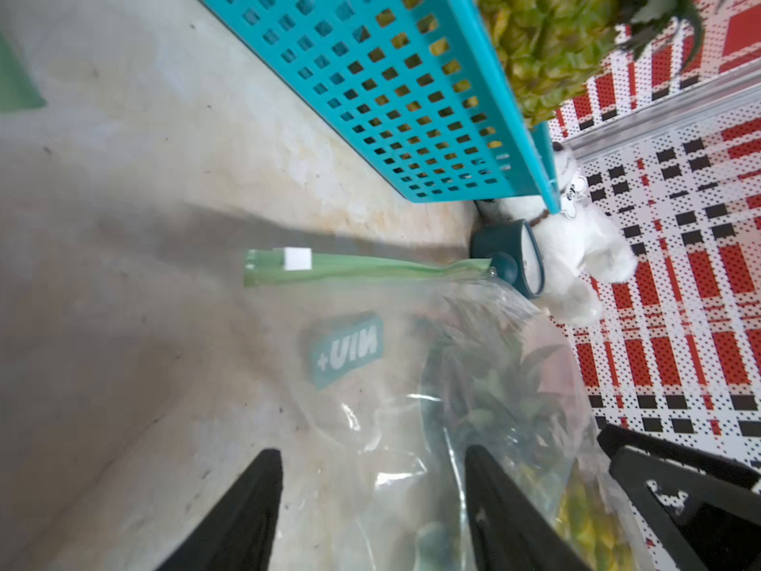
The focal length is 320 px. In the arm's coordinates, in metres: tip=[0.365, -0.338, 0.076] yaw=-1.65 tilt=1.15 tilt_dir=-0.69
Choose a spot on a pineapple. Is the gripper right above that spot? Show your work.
Pineapple: pixel (552, 38)
Where the gripper would land: (250, 451)
Offset right in the image ≈ 0.055 m
Offset up in the image ≈ 0.176 m
Image right, in the arm's axes = (cos(yaw), sin(yaw)) = (cos(-1.65), sin(-1.65)) = (-0.079, -0.997)
Image up, in the arm's axes = (-sin(yaw), cos(yaw)) = (0.997, -0.079)
Move = offset right * image right + offset up * image up = 0.055 * (-0.079, -0.997) + 0.176 * (0.997, -0.079) = (0.171, -0.069) m
Target = tip + move = (0.365, -0.338) + (0.171, -0.069) = (0.536, -0.407) m
Distance to move = sqrt(0.171^2 + (-0.069)^2) = 0.184 m
Lined up (within 0.02 m)? 0.184 >= 0.02, so no
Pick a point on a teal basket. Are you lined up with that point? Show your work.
Teal basket: pixel (425, 112)
Where the gripper would land: (250, 451)
Offset right in the image ≈ 0.035 m
Offset up in the image ≈ 0.154 m
Image right, in the arm's axes = (cos(yaw), sin(yaw)) = (cos(-1.65), sin(-1.65)) = (-0.079, -0.997)
Image up, in the arm's axes = (-sin(yaw), cos(yaw)) = (0.997, -0.079)
Move = offset right * image right + offset up * image up = 0.035 * (-0.079, -0.997) + 0.154 * (0.997, -0.079) = (0.151, -0.047) m
Target = tip + move = (0.365, -0.338) + (0.151, -0.047) = (0.516, -0.385) m
Distance to move = sqrt(0.151^2 + (-0.047)^2) = 0.158 m
Lined up (within 0.02 m)? 0.158 >= 0.02, so no
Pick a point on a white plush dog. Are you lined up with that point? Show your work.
White plush dog: pixel (580, 241)
Where the gripper would land: (250, 451)
Offset right in the image ≈ 0.350 m
Offset up in the image ≈ 0.201 m
Image right, in the arm's axes = (cos(yaw), sin(yaw)) = (cos(-1.65), sin(-1.65)) = (-0.079, -0.997)
Image up, in the arm's axes = (-sin(yaw), cos(yaw)) = (0.997, -0.079)
Move = offset right * image right + offset up * image up = 0.350 * (-0.079, -0.997) + 0.201 * (0.997, -0.079) = (0.173, -0.365) m
Target = tip + move = (0.365, -0.338) + (0.173, -0.365) = (0.538, -0.703) m
Distance to move = sqrt(0.173^2 + (-0.365)^2) = 0.404 m
Lined up (within 0.02 m)? 0.404 >= 0.02, so no
